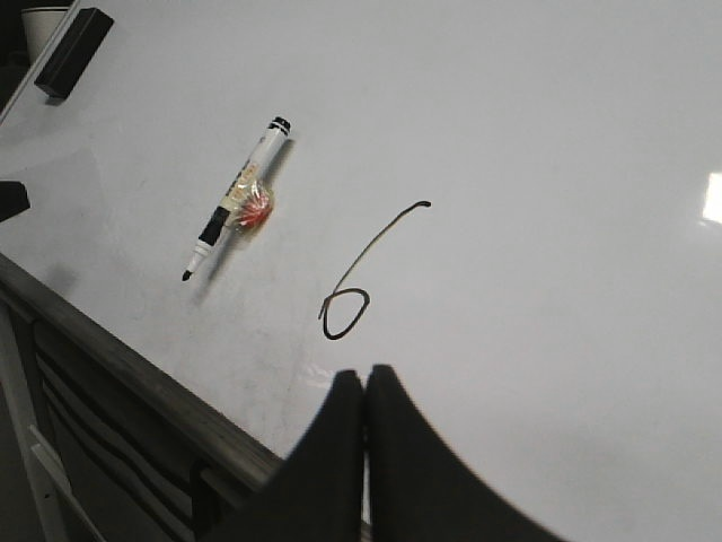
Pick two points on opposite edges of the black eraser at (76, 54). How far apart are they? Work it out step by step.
Actual size: about 4.8 cm
Endpoints: (58, 44), (88, 62)
Size in the image = sqrt((88 - 58)^2 + (62 - 44)^2) = 35 px
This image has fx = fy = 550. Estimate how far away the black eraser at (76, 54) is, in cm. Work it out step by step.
Distance from the camera = focal length * actual size / size in the image = 550 * 4.8 / 35 = 75.4 cm
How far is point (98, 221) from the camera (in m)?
0.547
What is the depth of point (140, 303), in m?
0.454
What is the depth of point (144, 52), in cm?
64.2
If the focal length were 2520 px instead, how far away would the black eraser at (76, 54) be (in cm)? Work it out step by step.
Distance from the camera = focal length * actual size / size in the image = 2520 * 4.8 / 35 = 345.6 cm
